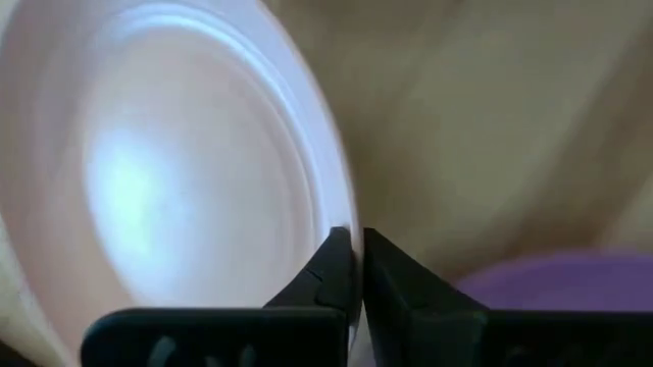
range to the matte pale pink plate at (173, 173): 154 millimeters
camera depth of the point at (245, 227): 144 millimeters
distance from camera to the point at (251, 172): 138 millimeters
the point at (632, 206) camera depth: 142 millimeters
